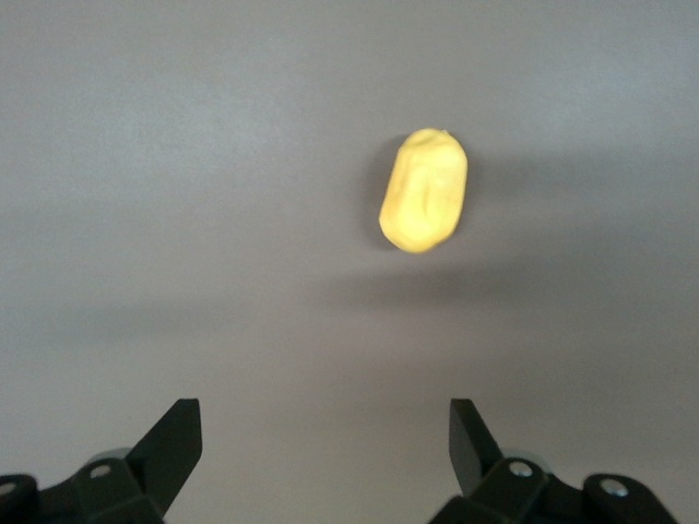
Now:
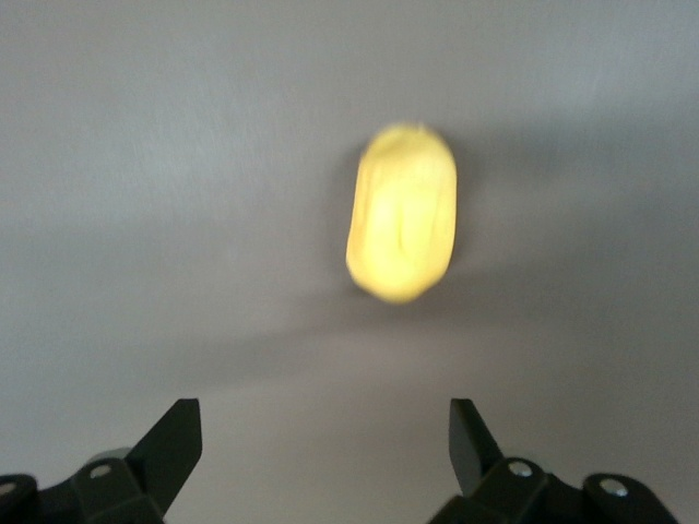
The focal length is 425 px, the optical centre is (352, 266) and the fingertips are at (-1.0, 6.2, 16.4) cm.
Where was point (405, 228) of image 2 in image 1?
[428, 203]
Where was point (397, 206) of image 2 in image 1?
[423, 187]
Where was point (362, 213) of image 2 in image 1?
[398, 186]
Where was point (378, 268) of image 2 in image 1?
[406, 225]
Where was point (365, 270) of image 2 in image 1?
[395, 227]
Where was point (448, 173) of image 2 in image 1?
[462, 166]
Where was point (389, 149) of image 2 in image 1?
[422, 142]
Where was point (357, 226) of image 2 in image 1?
[394, 195]
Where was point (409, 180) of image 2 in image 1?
[434, 170]
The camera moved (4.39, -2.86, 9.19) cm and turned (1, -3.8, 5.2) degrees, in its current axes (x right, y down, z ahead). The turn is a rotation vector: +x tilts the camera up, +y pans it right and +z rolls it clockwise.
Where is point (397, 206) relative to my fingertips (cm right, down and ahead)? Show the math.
Match in image 1: (423, 187)
Lens distortion: small
Corrected for the turn = (423, 187) rotated by (-1, 3.8, -5.2) degrees = (445, 186)
Shift in x = 445 - 397 = 48 px
Pixels from centre = 445 - 352 = 93 px
Depth = (focal length * move right - pixels from centre * move ahead) / shift = (425 * 4.39 - 93 * 9.19) / 48 = (1865.75 - 854.67) / 48 = 1011.08 / 48 = 21.1 cm
Right of the camera = (x - centre x) * depth / focal length = (397 - 352) * 21.1 / 425 = 2.2 cm
Down from the camera = (y - centre y) * depth / focal length = (206 - 266) * 21.1 / 425 = -3.0 cm
Offset = (right, down, depth) - fingertips = (2.2, -3.0, 21.1) - (-1.0, 6.2, 16.4) = (3.2, -9.2, 4.7) cm
If I closed now, would that point be between the fingertips? no
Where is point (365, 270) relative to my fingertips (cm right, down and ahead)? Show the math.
Match in image 1: (395, 227)
Lens distortion: small
Corrected for the turn = (395, 227) rotated by (-1, 3.8, -5.2) degrees = (420, 229)
Shift in x = 420 - 365 = 55 px
Pixels from centre = 420 - 352 = 68 px
Depth = (focal length * move right - pixels from centre * move ahead) / shift = (425 * 4.39 - 68 * 9.19) / 55 = (1865.75 - 624.92) / 55 = 1240.83 / 55 = 22.6 cm
Right of the camera = (x - centre x) * depth / focal length = (365 - 352) * 22.6 / 425 = 0.7 cm
Down from the camera = (y - centre y) * depth / focal length = (270 - 266) * 22.6 / 425 = 0.2 cm
Offset = (right, down, depth) - fingertips = (0.7, 0.2, 22.6) - (-1.0, 6.2, 16.4) = (1.7, -6.0, 6.2) cm
If I closed now, would that point be between the fingertips? no
